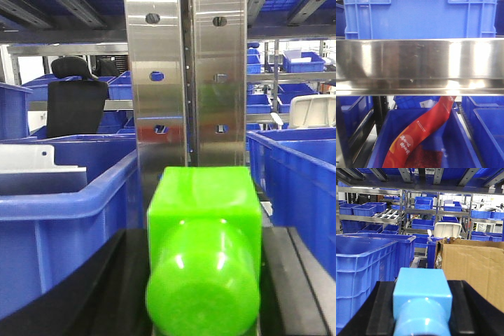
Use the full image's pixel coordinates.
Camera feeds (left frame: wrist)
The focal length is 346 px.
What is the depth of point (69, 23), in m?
0.924
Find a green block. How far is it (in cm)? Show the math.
Position in the image: (202, 209)
Edge pixels: (149, 249), (260, 252)
Span in pixels = √((260 - 149)² + (252 - 249)²) = 111 px
Physical span ≈ 2.9 cm
Depth = focal length × physical span / span in pixels = 346 × 2.9 / 111 = 9.0 cm
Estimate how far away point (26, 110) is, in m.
1.028
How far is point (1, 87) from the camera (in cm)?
90.8
